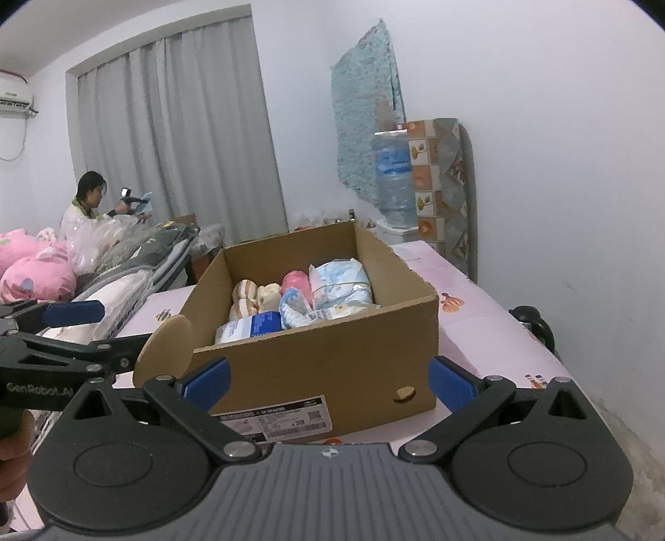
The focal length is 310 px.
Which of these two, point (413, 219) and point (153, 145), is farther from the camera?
point (153, 145)

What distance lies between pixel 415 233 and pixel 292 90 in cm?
208.5

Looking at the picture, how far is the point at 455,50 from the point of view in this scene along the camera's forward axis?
819 millimetres

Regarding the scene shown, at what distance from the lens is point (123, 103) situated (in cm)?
227.6

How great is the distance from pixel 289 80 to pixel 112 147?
6.420 feet

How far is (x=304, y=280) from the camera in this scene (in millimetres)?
488

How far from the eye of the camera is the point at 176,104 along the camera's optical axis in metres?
2.44

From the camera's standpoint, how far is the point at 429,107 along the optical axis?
113.6 centimetres

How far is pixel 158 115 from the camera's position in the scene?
2.45m

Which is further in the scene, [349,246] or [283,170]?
[283,170]

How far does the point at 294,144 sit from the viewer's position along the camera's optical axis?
2.65 metres

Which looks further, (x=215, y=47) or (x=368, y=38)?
(x=215, y=47)

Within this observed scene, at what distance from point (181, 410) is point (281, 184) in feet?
9.64

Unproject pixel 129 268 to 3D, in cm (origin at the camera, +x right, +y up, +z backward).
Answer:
(-56.8, 4.2, -74.0)

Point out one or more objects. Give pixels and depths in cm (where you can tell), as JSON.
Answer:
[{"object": "patterned cloth", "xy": [366, 108], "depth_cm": 177.7}, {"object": "water jug", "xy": [394, 179]}, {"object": "seated woman", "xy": [89, 204]}, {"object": "cardboard box", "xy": [333, 354], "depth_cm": 21.3}]

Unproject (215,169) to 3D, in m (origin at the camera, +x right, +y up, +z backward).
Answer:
(-1.117, 1.109, -2.734)

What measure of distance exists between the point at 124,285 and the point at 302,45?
107.20 inches

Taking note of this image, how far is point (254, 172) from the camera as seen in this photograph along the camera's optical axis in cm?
280.1
